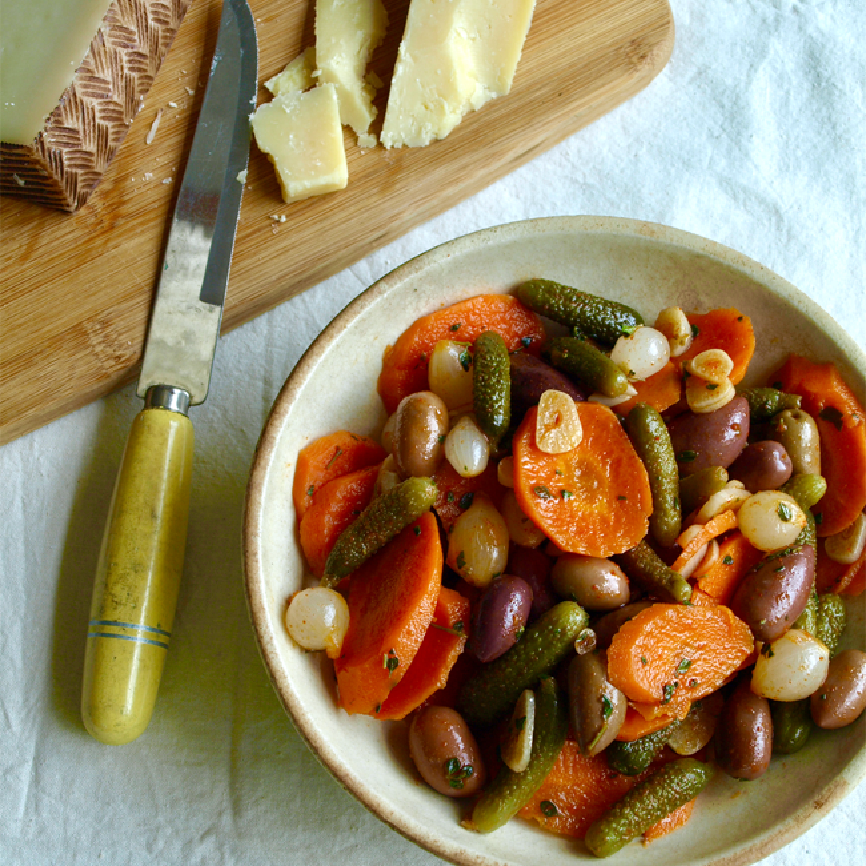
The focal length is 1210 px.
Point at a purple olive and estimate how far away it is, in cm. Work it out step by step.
Location: (744, 733)
Endpoints: (744, 778), (746, 676)
Size in pixels = √((746 − 744)² + (778 − 676)²) = 102 px
Physical size ≈ 2.6 cm
Depth = focal length × physical size / size in pixels = 1210 × 2.6 / 102 = 30.8 cm
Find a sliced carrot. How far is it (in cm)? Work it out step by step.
Location: (388, 616)
Endpoints: (351, 712), (428, 512)
Size in pixels = √((428 − 351)² + (712 − 512)²) = 214 px
Physical size ≈ 5.5 cm
Depth = focal length × physical size / size in pixels = 1210 × 5.5 / 214 = 31.1 cm
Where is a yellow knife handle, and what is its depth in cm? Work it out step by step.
Location: (137, 578)
Endpoints: (111, 744), (183, 392)
Size in pixels = √((183 − 111)² + (744 − 392)²) = 359 px
Physical size ≈ 10.2 cm
Depth = focal length × physical size / size in pixels = 1210 × 10.2 / 359 = 34.4 cm
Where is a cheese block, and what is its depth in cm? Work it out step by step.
Location: (304, 141)
Endpoints: (292, 93), (317, 195)
Size in pixels = √((317 − 292)² + (195 − 93)²) = 105 px
Physical size ≈ 3.3 cm
Depth = focal length × physical size / size in pixels = 1210 × 3.3 / 105 = 38.0 cm
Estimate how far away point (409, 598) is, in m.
0.306
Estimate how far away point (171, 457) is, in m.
0.348
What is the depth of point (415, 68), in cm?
38.4
